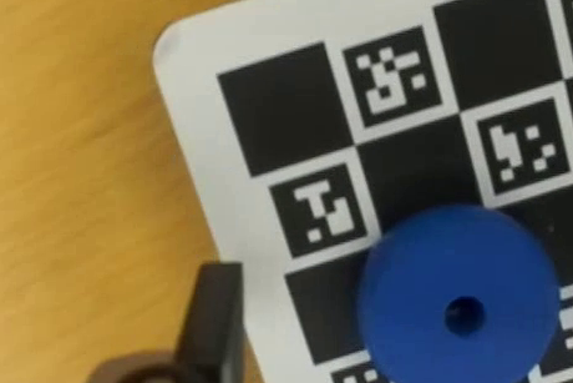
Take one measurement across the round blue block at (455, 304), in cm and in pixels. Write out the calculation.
Actual size ≈ 3.7 cm
Edge pixels: (356, 304), (558, 304)
Apparent size = 558 − 356 = 202 px
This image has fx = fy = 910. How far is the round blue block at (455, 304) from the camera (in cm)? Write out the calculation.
Depth = focal length × actual size / apparent size = 910 × 3.7 / 202 = 16.7 cm
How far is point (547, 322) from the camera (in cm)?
16.9
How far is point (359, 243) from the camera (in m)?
0.173
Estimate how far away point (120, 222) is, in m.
0.188
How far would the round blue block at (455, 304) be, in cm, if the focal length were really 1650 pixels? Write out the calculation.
Depth = focal length × actual size / apparent size = 1650 × 3.7 / 202 = 30.2 cm
